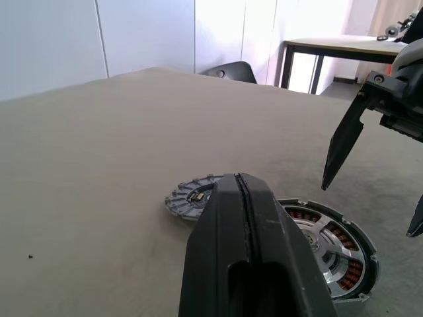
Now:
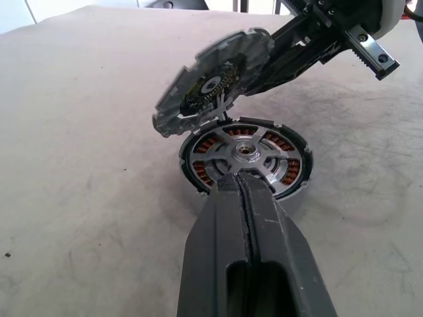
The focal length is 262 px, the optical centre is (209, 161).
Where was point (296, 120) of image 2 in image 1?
[365, 214]
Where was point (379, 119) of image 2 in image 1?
out of view
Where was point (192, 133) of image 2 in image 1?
hidden
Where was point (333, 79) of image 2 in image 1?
[399, 173]
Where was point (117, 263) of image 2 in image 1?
out of view
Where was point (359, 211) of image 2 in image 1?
out of view
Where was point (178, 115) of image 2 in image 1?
hidden
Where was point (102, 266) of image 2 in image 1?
out of view
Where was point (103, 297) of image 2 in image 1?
out of view
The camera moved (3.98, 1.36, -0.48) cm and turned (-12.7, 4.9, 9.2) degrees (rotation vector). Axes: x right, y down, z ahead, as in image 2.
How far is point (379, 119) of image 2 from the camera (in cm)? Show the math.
Same point in image 1: out of view, so can't triangulate
Estimated depth ≈ 26.0 cm
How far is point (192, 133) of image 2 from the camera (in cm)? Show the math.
Same point in image 1: hidden, so can't triangulate
Estimated depth ≈ 20.3 cm
